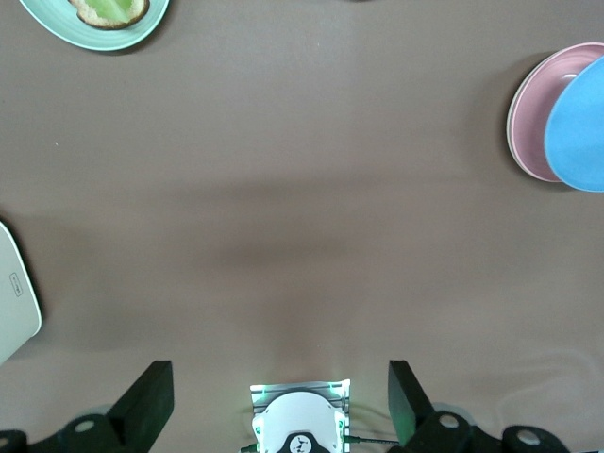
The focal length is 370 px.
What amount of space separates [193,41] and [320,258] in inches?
14.87

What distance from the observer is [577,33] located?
527 millimetres

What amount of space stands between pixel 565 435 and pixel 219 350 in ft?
2.64

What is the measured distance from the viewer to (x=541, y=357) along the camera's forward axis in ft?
2.43

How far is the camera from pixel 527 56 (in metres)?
0.53

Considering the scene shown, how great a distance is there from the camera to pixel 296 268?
63.0cm

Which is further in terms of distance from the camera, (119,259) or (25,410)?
(25,410)

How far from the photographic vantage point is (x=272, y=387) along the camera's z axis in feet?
2.36

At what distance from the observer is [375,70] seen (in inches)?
20.75

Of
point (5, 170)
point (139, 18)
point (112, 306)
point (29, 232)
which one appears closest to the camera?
point (139, 18)

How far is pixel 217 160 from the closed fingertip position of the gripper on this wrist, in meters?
0.44

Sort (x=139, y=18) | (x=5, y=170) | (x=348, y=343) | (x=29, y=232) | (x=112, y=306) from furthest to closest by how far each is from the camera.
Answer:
(x=348, y=343)
(x=112, y=306)
(x=29, y=232)
(x=5, y=170)
(x=139, y=18)

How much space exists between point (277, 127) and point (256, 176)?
3.16 inches

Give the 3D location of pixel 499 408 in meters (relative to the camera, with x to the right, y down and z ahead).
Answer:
(0.421, 0.384, 0.783)

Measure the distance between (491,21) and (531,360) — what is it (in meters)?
0.64

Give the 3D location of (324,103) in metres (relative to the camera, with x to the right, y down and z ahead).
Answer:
(0.028, -0.187, 0.538)

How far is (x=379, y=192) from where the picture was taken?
592 mm

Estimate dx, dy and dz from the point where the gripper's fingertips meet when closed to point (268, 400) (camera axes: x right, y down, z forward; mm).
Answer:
(-63, 279, 567)

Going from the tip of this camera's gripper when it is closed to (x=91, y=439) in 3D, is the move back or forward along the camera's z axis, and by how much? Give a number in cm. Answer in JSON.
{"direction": "back", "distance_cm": 6.7}

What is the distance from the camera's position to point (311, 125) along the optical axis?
0.55 metres

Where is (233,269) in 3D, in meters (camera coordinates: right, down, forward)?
(-0.121, 0.066, 0.622)

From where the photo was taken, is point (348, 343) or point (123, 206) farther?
point (348, 343)

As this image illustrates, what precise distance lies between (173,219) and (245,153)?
0.523 feet

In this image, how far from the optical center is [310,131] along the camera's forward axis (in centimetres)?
55.0

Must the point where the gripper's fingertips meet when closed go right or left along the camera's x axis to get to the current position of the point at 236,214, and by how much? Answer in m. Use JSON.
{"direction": "left", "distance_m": 0.100}

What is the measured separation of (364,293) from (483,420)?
1.433 ft

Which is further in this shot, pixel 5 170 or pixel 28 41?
pixel 5 170
